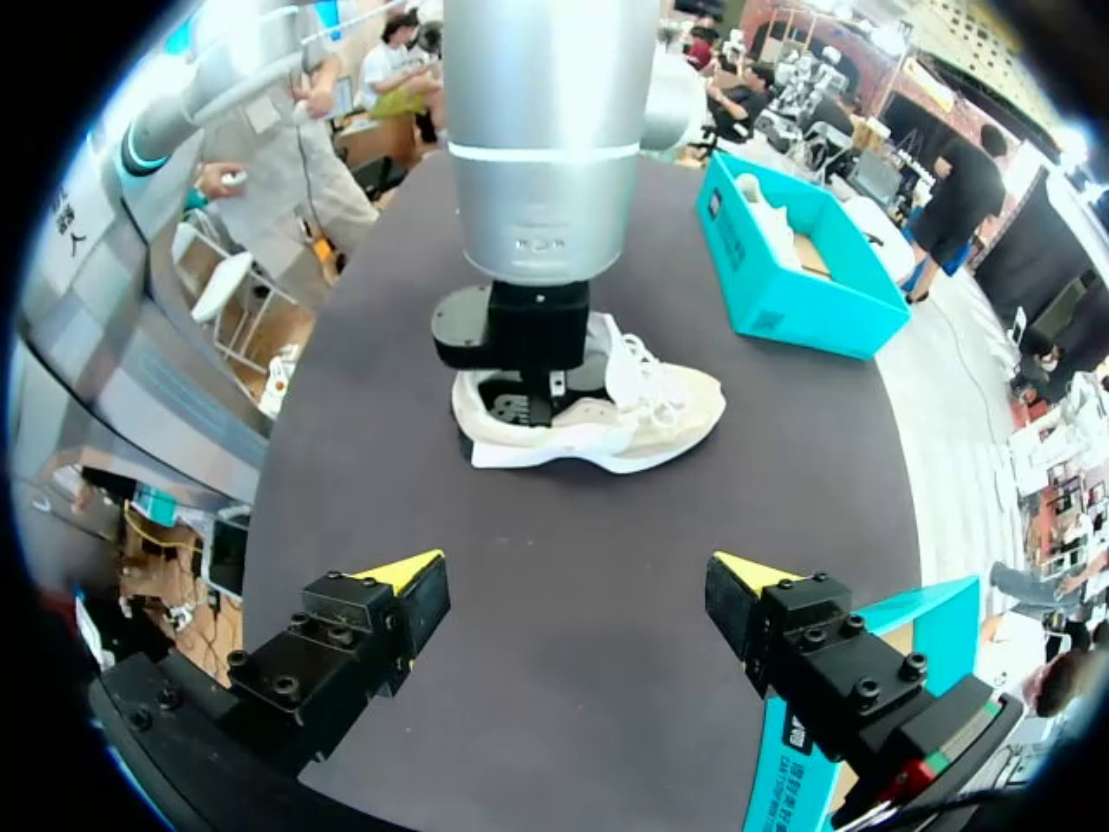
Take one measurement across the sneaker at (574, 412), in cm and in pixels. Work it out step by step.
True size: about 23.7 cm
Edge pixels: (470, 458), (679, 366)
Size in the image = sqrt((679 - 470)^2 + (458 - 366)^2) = 228 px
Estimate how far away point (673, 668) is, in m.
0.308
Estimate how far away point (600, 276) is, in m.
0.516
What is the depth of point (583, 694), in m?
0.292
